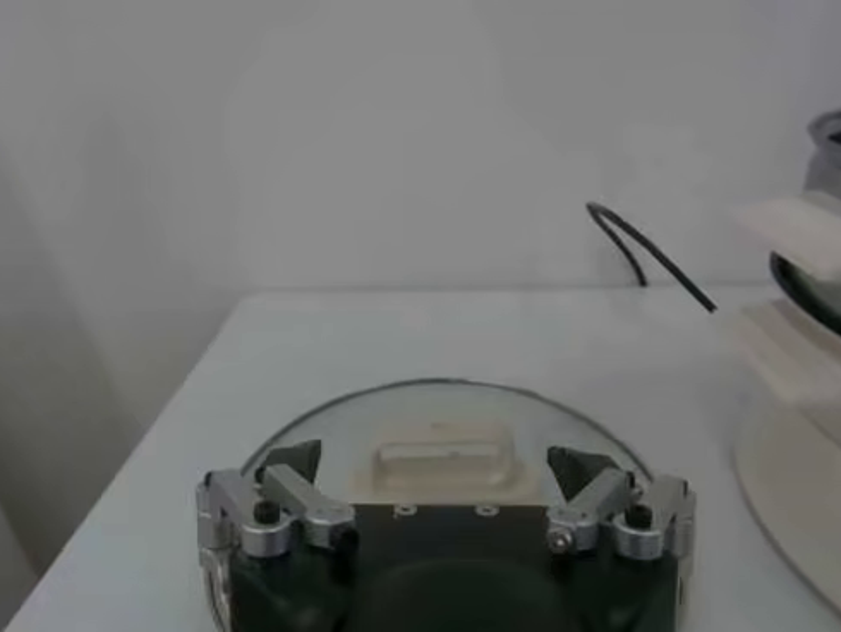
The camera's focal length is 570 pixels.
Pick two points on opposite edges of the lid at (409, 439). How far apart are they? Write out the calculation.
Physical size ≈ 25.2 cm
Edge pixels: (272, 438), (622, 443)
Size in pixels = √((622 − 272)² + (443 − 438)²) = 350 px
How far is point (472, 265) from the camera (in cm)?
61.8
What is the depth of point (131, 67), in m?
0.54
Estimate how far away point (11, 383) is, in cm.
71.2
